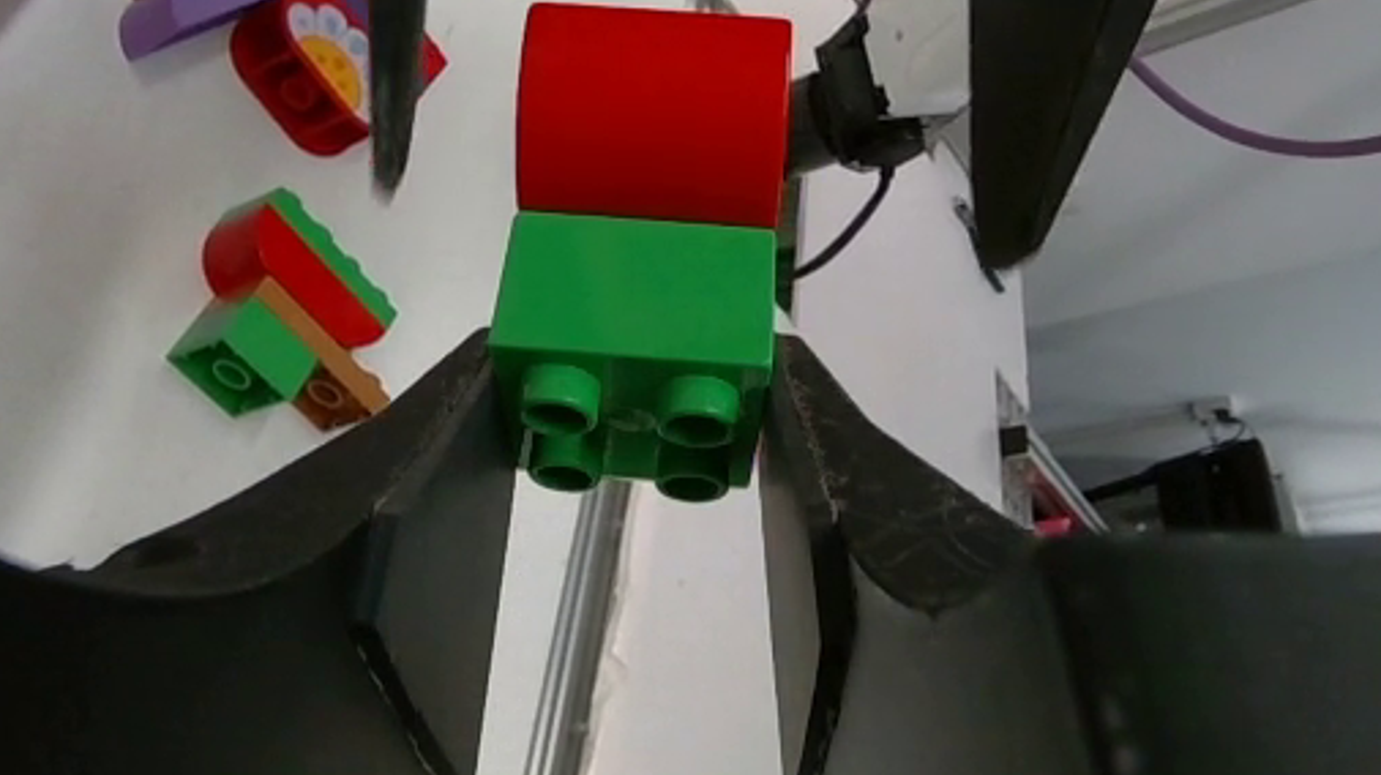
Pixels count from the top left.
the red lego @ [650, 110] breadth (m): 0.031
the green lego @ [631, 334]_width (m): 0.031
